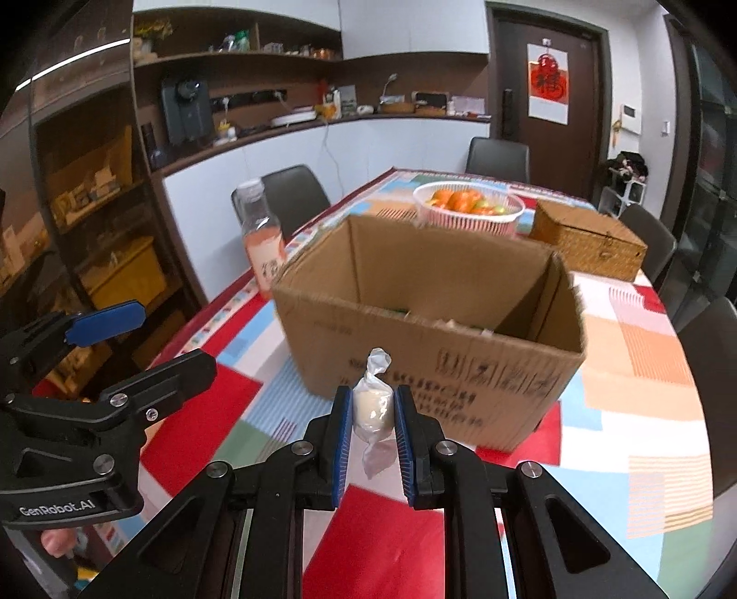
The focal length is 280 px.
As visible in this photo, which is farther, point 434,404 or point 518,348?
point 434,404

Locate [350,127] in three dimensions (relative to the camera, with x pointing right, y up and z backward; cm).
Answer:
(-14.9, 125.1, -157.0)

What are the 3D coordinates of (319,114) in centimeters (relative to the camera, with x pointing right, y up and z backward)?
(-33.1, 126.9, -142.5)

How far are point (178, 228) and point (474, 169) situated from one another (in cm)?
151.6

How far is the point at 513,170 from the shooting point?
4.387ft

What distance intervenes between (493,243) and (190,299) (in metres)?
1.21

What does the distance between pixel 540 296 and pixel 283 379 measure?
30.8 centimetres

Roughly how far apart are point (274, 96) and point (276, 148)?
0.74m

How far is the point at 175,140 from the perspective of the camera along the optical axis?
0.87m

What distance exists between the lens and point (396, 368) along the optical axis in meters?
0.20

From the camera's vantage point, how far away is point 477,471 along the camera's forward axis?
66 millimetres

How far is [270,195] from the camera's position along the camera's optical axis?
838mm

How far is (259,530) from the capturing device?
1.79 inches

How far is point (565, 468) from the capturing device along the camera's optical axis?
0.682 ft

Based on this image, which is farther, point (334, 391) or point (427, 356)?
point (334, 391)

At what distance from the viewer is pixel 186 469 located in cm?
23.2

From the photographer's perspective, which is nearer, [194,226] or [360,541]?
[360,541]

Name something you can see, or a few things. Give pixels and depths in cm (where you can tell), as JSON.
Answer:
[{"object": "open cardboard box", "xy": [429, 368], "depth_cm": 19.1}, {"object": "clear twist wrapper", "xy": [372, 408]}]
